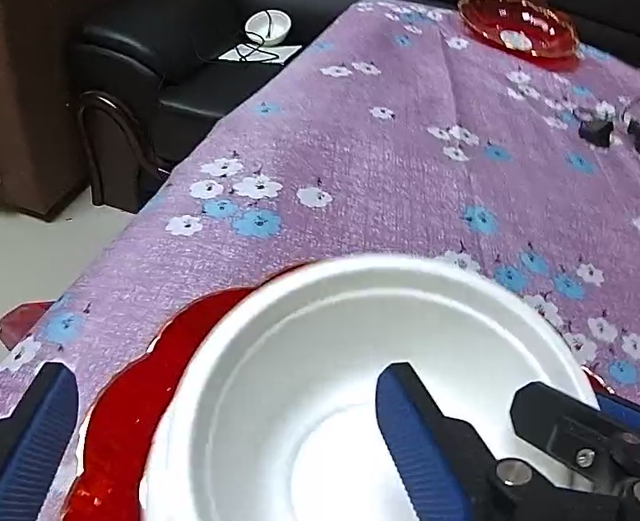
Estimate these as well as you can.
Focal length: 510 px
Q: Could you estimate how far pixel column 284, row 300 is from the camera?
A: 6.1 inches.
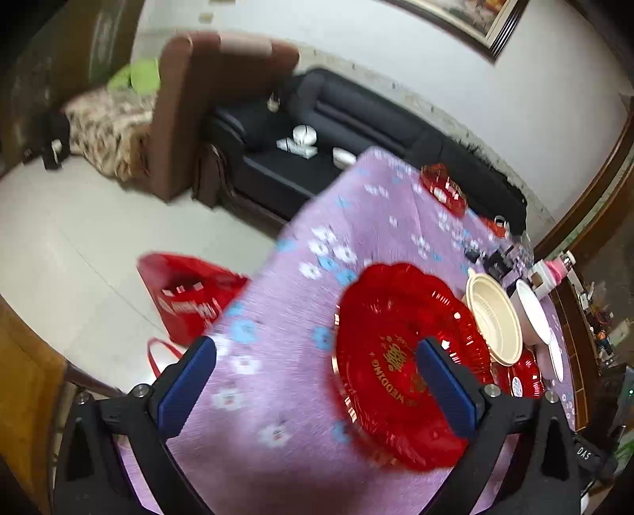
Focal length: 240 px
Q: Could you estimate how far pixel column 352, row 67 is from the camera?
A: 47.8 inches.
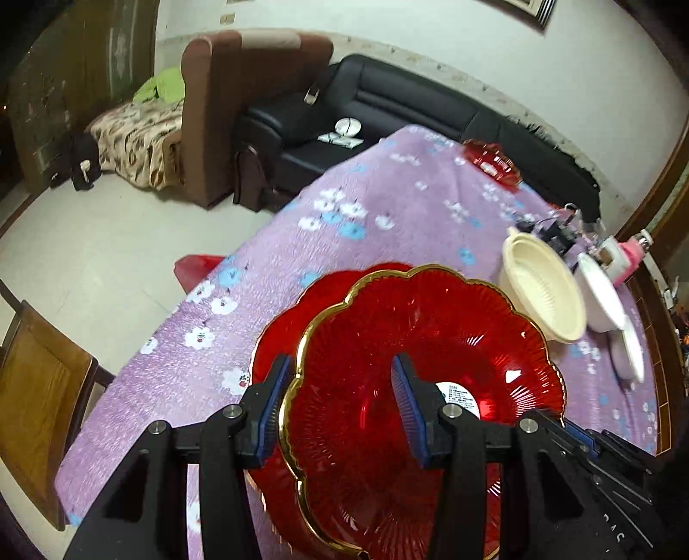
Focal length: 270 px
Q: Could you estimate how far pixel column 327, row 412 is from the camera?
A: 4.3 inches.
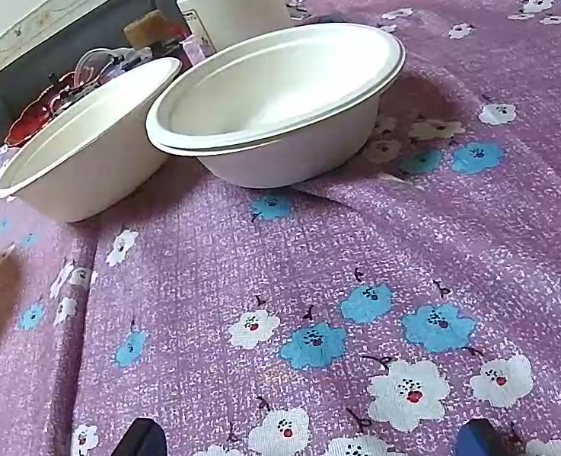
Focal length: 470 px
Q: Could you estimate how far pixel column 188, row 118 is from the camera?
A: 10.0 inches.
